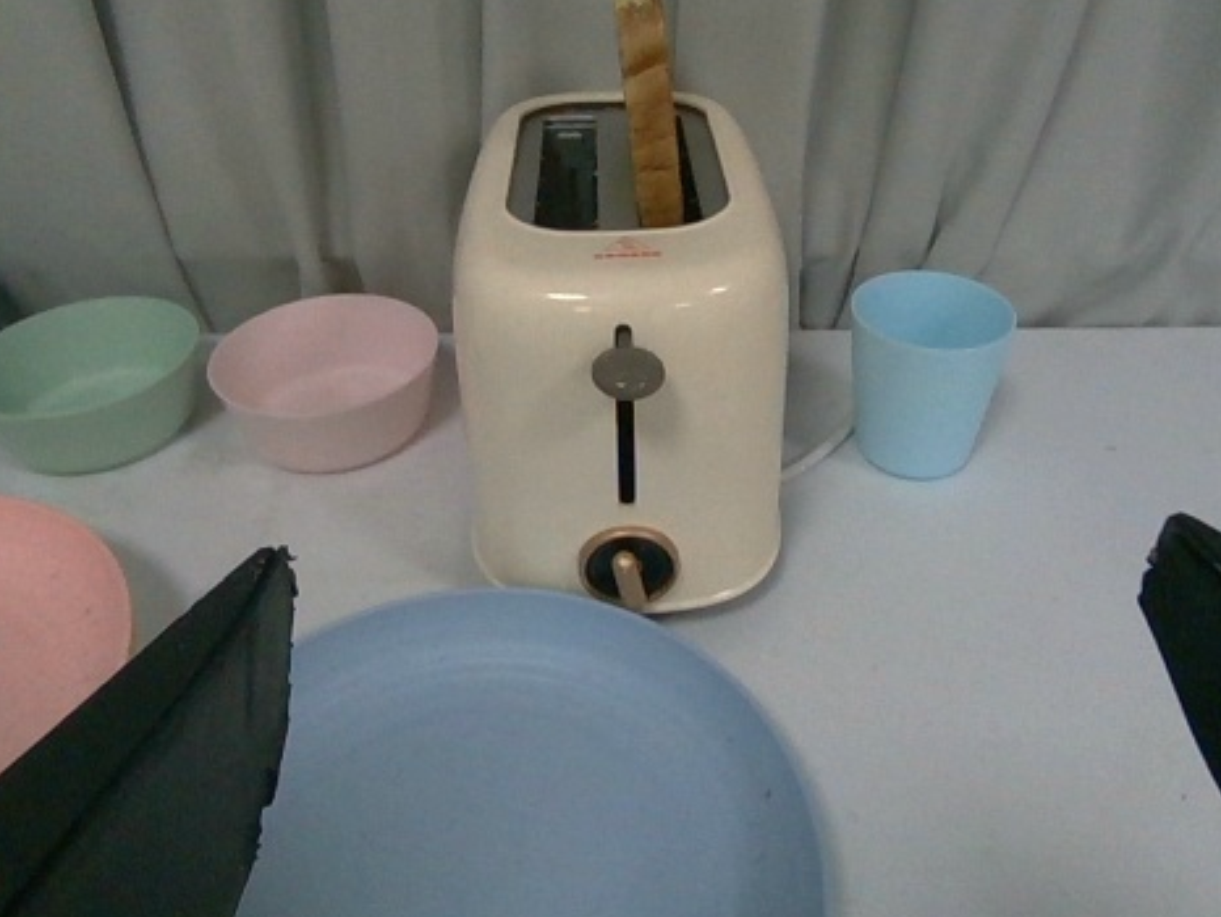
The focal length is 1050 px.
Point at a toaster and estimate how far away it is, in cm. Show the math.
Position in the image: (619, 344)
Edge pixels: (457, 352), (784, 352)
Size in pixels = 784 − 457 = 327 px
Real size ≈ 12.1 cm
Distance from the camera = focal length × real size / size in pixels = 1050 × 12.1 / 327 = 38.9 cm
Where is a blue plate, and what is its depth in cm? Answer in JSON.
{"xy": [514, 758], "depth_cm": 37.1}
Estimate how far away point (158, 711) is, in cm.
7.4
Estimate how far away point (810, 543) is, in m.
0.47
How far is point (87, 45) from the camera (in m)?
0.51
